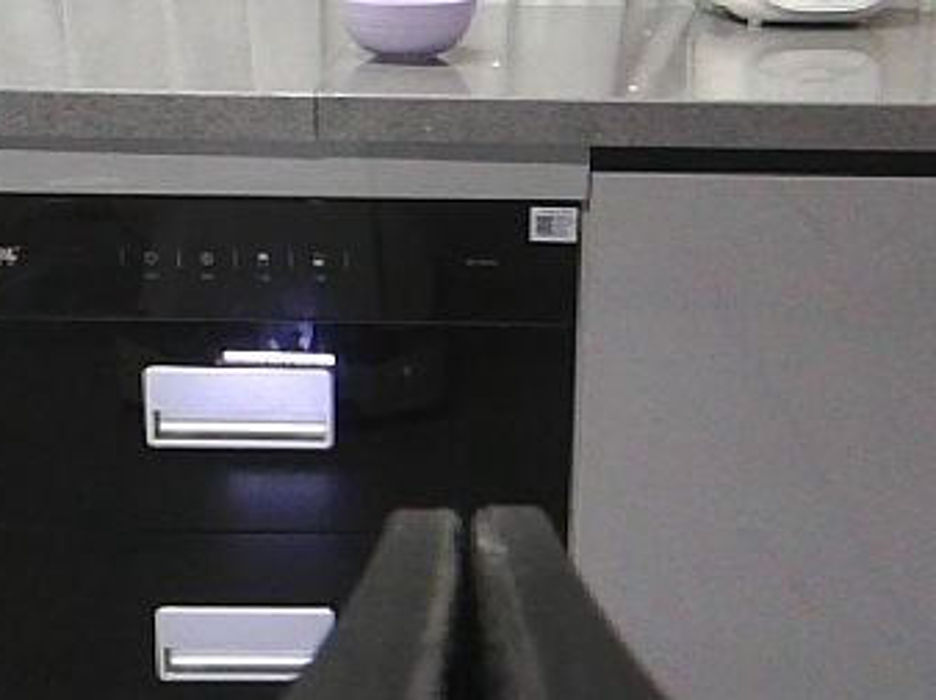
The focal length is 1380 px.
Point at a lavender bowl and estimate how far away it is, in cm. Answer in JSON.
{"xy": [394, 20], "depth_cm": 124.2}
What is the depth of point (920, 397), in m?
1.21
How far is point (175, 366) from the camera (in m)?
1.21
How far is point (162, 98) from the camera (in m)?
1.12
